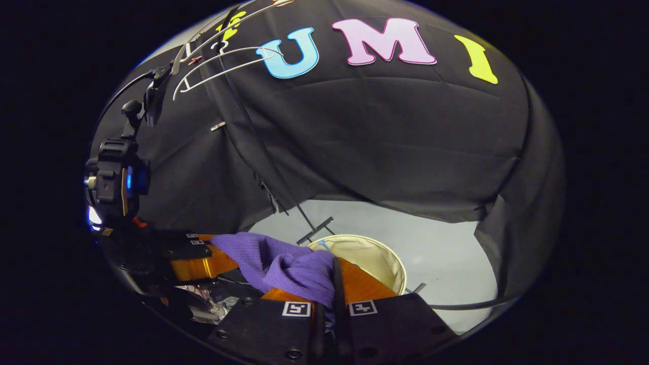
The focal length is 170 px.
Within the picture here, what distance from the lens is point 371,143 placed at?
0.67 metres

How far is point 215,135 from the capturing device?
2.549 ft

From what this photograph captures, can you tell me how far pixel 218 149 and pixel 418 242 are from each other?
4.305 feet

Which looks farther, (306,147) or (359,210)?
(359,210)

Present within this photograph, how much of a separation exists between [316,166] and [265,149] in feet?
1.17

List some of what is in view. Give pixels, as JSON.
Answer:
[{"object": "garment", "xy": [284, 263]}, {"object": "black cable", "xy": [456, 307]}]

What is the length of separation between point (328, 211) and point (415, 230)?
1.829 feet

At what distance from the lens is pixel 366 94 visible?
51.3 centimetres

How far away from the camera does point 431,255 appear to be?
62.9 cm

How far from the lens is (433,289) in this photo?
1.591 feet

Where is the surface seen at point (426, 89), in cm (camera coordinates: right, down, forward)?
(36.1, -39.5, 39.2)

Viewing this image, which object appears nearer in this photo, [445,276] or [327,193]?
[445,276]

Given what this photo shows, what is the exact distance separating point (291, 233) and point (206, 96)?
117.3 cm

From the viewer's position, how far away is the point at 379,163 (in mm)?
731

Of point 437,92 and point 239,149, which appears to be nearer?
point 437,92

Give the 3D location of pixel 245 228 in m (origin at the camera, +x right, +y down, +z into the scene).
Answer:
(-0.642, 0.376, 1.143)

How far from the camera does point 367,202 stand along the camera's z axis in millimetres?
1004

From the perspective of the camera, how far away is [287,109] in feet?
2.29
